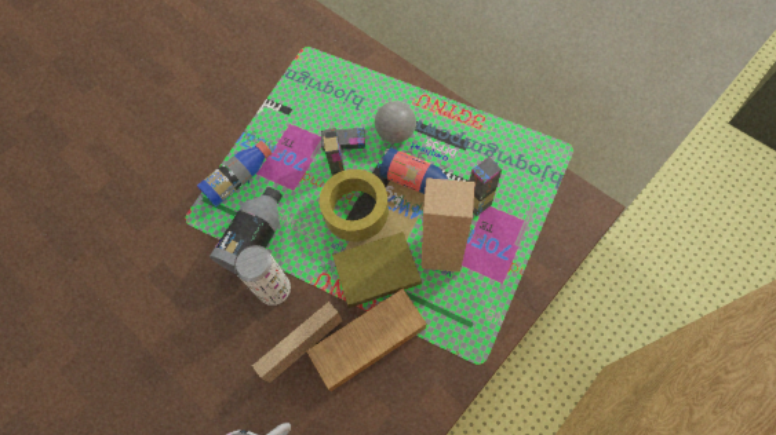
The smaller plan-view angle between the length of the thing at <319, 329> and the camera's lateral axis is 41 deg.
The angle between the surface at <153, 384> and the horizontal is 0 deg.
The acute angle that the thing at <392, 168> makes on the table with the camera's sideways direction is 26 deg.
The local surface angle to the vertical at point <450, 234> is 0 deg.
